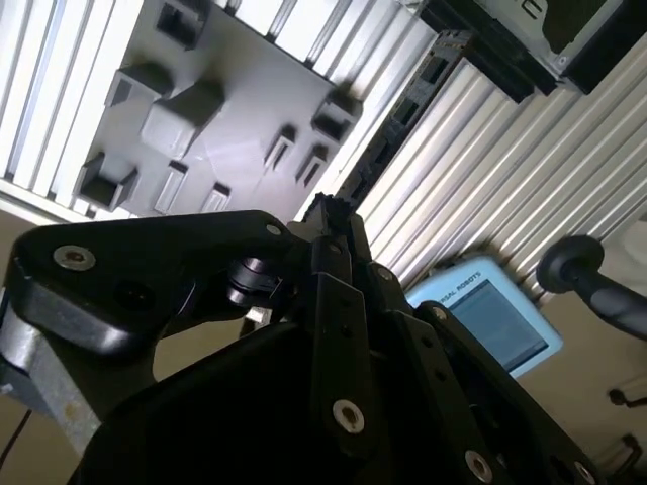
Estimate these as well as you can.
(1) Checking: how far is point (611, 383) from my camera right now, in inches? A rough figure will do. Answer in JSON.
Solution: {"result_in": 72}
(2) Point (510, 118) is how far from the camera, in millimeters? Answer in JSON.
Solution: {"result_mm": 396}
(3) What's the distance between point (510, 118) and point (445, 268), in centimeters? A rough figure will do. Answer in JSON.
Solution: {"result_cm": 17}
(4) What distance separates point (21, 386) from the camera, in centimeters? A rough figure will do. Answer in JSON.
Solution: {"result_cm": 8}
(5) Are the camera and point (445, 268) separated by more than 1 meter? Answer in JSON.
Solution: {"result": false}
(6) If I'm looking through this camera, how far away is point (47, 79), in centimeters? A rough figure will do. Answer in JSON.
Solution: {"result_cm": 35}
